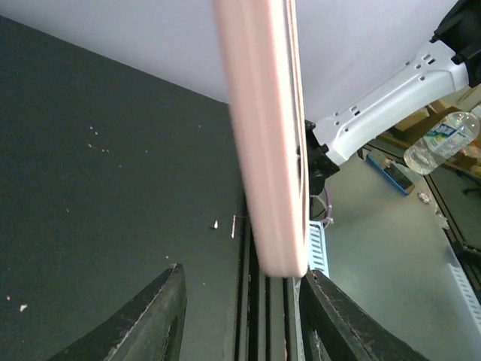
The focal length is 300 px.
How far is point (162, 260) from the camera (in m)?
0.39
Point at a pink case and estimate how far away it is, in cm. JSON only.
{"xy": [258, 35], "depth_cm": 5.2}
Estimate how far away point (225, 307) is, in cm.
38.8
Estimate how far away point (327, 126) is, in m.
0.44
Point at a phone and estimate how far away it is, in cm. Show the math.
Pixel: (374, 158)
Opposite edges: (370, 153), (412, 191)
Apparent span = √((412 - 370)² + (191 - 153)²) = 57 px
Physical span ≈ 14.6 cm
Distance from the camera = focal length × physical span / apparent span = 300 × 14.6 / 57 = 76.8 cm
